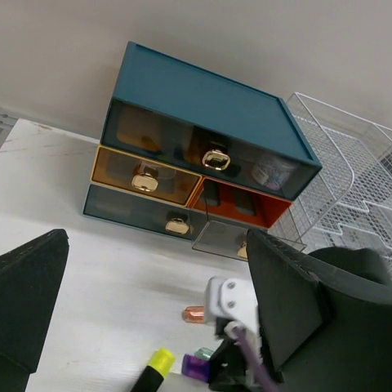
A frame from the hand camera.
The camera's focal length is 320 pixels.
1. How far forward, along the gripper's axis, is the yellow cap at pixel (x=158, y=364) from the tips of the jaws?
1.1 centimeters in the pointing direction.
